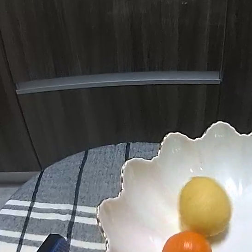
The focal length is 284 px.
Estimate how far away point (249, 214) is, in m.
0.314
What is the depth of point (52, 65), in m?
0.683
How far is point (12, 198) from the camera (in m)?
0.337
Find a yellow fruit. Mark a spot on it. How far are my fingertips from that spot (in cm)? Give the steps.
Where the fingertips would meet: pixel (165, 235), depth: about 13.1 cm
Yellow fruit: pixel (205, 206), depth: about 26.4 cm
Ahead = object depth - fingertip depth = 26.4 - 13.1 = 13.3 cm
Right of the fingertips: about 3.7 cm
Down from the fingertips: about 0.8 cm
Distance = sqrt(ahead^2 + right^2 + down^2) = sqrt(13.3^2 + 3.7^2 + 0.8^2) = 13.8 cm
